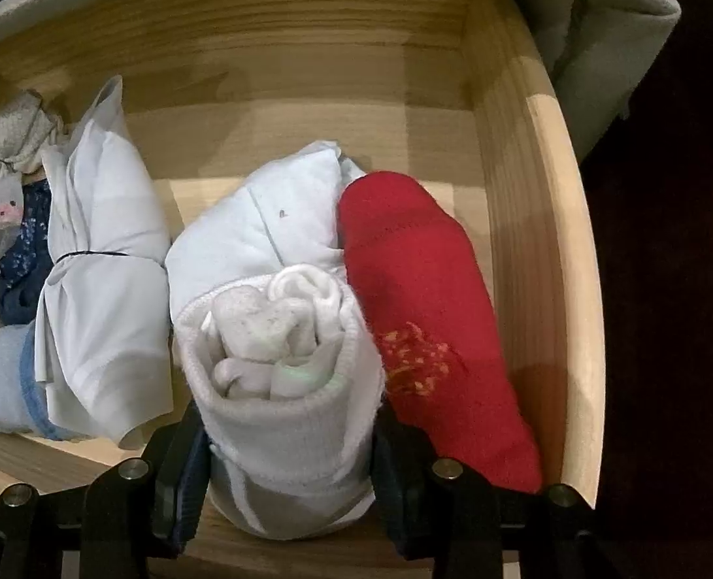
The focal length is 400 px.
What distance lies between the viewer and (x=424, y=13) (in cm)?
20.1

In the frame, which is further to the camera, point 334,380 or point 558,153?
point 558,153

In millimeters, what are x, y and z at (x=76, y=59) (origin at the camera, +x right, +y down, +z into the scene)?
(-203, -177, 212)

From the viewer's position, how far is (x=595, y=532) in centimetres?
5.9

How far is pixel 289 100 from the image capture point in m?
0.214

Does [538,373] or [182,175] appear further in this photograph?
[182,175]

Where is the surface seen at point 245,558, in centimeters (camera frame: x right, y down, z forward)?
(-2.7, 7.4, 9.0)

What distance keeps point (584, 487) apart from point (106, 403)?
0.157m

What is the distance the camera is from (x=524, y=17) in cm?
15.3

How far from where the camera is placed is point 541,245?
131mm

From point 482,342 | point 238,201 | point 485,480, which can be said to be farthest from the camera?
point 238,201

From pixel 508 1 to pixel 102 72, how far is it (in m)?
0.277

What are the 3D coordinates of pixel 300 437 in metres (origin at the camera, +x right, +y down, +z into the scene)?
(-0.010, 0.030, 0.077)

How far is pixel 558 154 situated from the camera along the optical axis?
125mm

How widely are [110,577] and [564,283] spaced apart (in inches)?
5.23

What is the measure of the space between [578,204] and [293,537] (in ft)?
0.440

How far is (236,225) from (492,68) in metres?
0.145

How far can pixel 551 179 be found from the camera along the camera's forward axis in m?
0.124

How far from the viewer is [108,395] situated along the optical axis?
0.118 meters

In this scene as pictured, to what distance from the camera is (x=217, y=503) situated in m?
0.095

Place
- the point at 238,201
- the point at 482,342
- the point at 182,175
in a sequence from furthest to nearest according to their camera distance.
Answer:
1. the point at 182,175
2. the point at 238,201
3. the point at 482,342

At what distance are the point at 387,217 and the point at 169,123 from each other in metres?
0.163

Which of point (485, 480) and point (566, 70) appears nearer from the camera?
point (485, 480)
